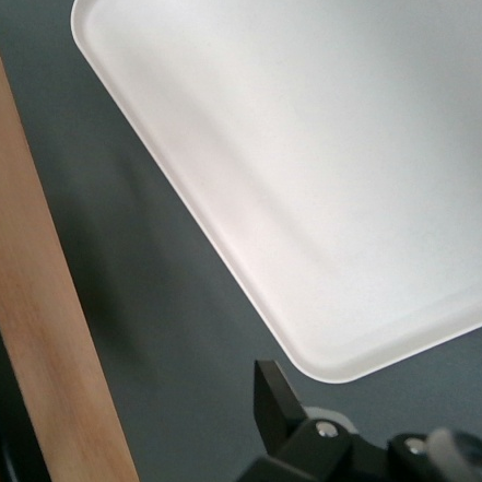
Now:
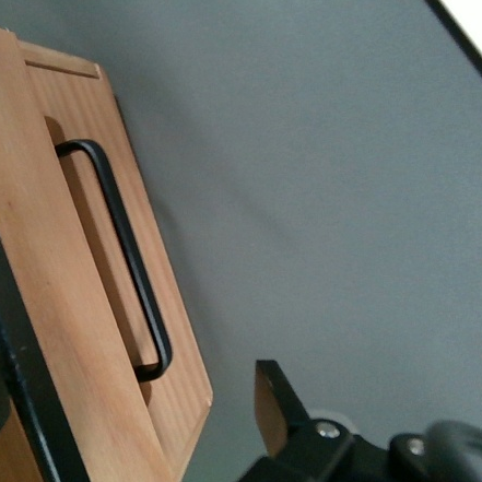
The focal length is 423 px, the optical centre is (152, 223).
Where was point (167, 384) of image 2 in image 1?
out of view
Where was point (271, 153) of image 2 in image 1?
hidden
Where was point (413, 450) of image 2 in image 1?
on the gripper
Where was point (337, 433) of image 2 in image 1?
on the gripper
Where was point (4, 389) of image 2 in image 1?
on the gripper
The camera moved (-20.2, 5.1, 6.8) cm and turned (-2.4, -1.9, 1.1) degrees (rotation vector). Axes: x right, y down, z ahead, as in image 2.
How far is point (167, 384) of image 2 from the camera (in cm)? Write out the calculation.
Same point in image 1: out of view, so can't triangulate
Depth ≈ 33.1 cm
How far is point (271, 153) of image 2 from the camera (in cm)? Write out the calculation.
Same point in image 1: hidden, so can't triangulate
Depth ≈ 35.3 cm
